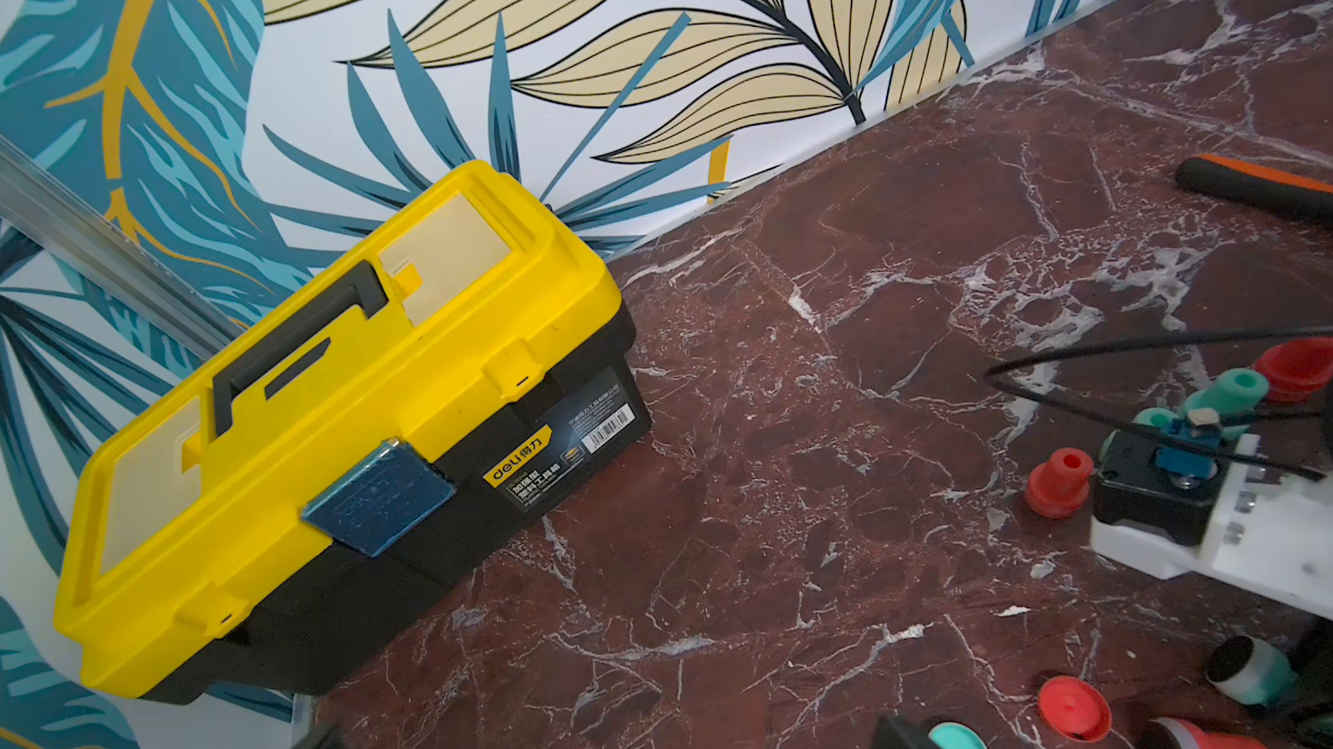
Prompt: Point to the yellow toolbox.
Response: (344, 427)

